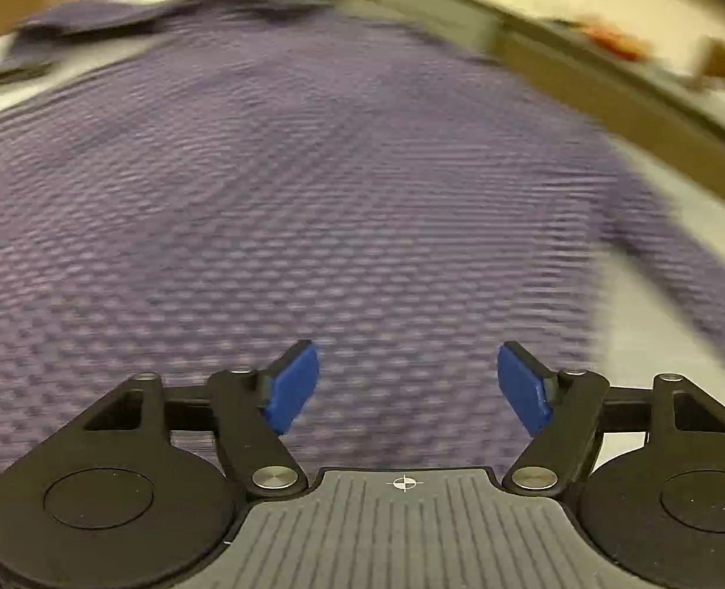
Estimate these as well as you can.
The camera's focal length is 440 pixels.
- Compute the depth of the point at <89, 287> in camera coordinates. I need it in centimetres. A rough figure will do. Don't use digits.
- Eighteen centimetres
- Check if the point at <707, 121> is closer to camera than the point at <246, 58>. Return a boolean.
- False
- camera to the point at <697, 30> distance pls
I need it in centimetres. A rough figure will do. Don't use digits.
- One hundred centimetres
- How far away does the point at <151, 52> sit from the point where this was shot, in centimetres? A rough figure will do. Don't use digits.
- Thirty-four centimetres
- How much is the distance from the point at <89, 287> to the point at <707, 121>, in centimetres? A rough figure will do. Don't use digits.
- One hundred forty-eight centimetres
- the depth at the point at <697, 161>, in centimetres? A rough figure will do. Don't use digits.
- One hundred one centimetres
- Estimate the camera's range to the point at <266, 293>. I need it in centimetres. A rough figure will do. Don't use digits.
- Twenty centimetres
